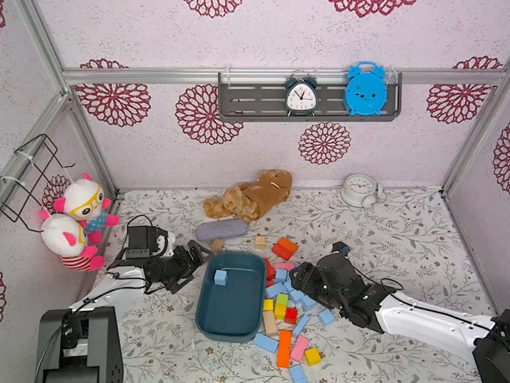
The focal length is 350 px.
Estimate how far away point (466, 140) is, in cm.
111.9
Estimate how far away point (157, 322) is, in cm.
93.4
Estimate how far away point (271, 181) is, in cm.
114.0
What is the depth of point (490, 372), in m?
0.453
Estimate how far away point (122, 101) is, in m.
1.023
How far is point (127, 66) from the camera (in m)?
0.945
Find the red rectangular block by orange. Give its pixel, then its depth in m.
(284, 248), 1.074 m
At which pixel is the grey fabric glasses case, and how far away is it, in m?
(207, 230), 1.086 m
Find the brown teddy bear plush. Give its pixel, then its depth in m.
(250, 200), 1.078 m
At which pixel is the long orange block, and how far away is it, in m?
(285, 345), 0.880 m
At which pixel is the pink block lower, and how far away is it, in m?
(302, 343), 0.889 m
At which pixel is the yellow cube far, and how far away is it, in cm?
(313, 358), 85.6 cm
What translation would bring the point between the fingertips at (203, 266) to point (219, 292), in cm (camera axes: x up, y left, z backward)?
-8.0, -3.3, -6.1
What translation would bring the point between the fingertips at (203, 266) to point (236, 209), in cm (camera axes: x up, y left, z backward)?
15.4, -7.9, -9.7
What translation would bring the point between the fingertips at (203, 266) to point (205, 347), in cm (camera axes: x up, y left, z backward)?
-20.0, -1.0, 3.2
